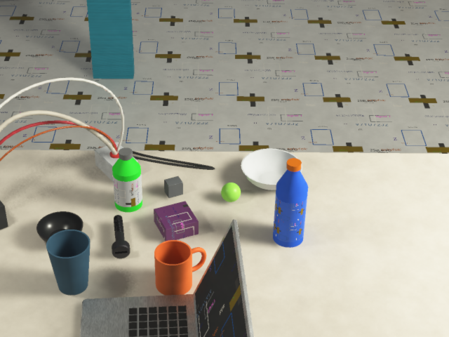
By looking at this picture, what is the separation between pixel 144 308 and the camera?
1.649 m

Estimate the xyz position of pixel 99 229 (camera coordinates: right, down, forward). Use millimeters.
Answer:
(-272, 133, 1858)

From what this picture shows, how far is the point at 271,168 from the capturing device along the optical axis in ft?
6.692

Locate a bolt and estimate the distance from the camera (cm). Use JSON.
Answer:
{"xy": [120, 242], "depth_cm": 176.6}

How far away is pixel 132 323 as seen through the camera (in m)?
1.617

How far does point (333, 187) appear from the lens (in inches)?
78.56

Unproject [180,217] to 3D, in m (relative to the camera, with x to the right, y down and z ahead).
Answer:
(-0.095, 0.105, 1.837)

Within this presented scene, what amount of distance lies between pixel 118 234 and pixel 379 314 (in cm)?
56.5

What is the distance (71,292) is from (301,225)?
1.626 ft

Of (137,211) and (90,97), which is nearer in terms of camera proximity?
(137,211)

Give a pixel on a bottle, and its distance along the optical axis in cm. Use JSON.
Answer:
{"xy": [290, 206], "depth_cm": 175.4}

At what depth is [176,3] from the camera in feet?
14.448

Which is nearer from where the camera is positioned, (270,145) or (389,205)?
(389,205)

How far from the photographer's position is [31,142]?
3.358 meters

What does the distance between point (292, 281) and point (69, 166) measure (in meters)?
0.642

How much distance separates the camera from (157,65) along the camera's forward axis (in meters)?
3.871

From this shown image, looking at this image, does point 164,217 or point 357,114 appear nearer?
point 164,217

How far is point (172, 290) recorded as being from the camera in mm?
1684

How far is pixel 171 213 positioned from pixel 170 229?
0.052 metres
